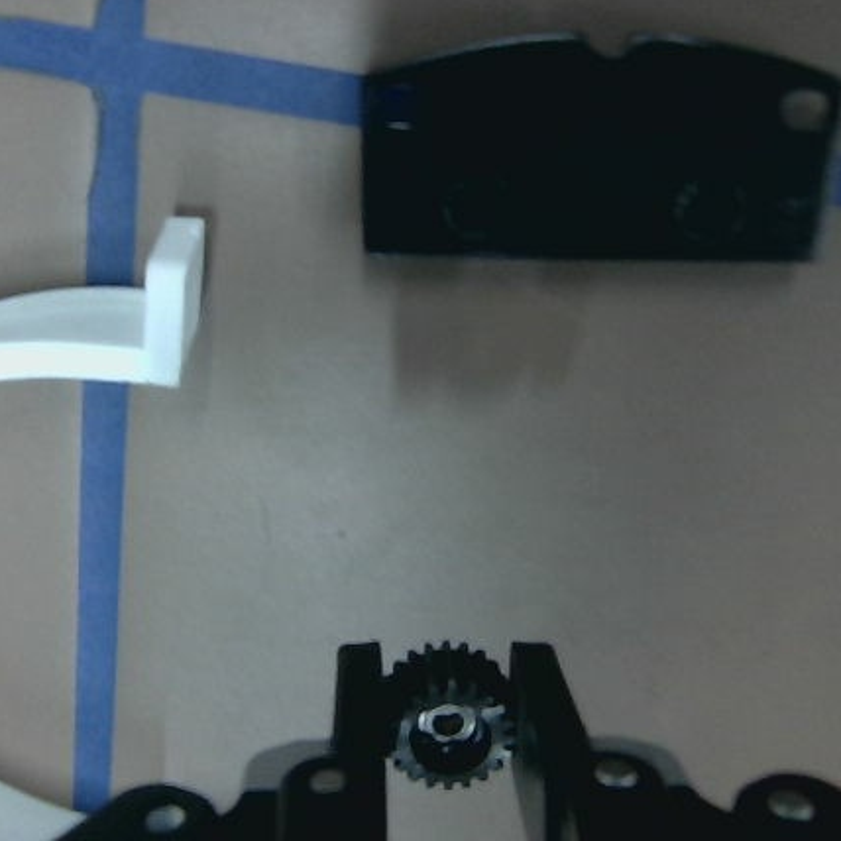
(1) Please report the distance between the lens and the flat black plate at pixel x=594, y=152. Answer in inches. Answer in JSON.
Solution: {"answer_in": 6.5}
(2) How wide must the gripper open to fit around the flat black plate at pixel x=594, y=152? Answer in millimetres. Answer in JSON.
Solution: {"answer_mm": 37}
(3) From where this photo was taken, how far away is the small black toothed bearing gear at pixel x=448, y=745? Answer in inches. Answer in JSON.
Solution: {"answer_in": 6.0}
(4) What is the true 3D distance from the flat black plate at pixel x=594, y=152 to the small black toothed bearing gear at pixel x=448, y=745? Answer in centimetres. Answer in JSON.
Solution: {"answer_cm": 10.7}
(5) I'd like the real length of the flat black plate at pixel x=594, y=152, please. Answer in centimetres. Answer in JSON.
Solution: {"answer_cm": 8.7}
